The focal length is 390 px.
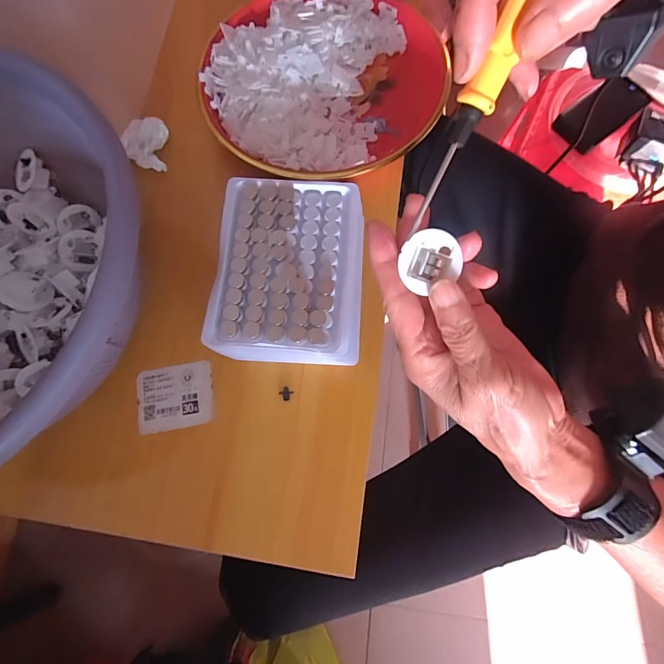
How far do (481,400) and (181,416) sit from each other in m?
0.219

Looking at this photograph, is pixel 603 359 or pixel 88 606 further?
pixel 88 606

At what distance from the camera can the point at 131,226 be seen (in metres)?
0.220

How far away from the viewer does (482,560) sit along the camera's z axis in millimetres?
354

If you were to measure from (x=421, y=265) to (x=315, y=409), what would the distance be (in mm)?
147

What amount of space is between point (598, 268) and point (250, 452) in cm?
32.8

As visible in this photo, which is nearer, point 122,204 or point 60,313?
point 122,204

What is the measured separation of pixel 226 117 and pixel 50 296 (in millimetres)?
208

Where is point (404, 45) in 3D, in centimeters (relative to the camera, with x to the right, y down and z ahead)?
(7.0, -27.6, 37.3)

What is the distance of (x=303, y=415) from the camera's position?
0.295 metres

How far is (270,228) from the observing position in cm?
27.8

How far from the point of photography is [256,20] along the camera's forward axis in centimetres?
37.1

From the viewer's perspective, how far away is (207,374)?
1.003 ft

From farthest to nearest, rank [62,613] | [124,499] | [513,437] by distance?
[62,613]
[124,499]
[513,437]

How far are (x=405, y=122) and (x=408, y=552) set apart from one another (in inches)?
15.52

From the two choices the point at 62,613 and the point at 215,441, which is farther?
the point at 62,613

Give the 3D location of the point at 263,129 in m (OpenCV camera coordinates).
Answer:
(-0.059, -0.173, 0.331)

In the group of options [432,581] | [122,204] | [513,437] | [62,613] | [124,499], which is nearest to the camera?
[513,437]

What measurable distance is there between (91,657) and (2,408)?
0.690 m

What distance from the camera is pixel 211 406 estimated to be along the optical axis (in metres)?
0.300

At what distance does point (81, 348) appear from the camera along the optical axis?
200mm

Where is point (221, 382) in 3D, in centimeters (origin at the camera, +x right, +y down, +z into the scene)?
(-8.7, 3.9, 30.4)

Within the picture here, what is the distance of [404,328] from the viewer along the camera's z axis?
0.203 metres
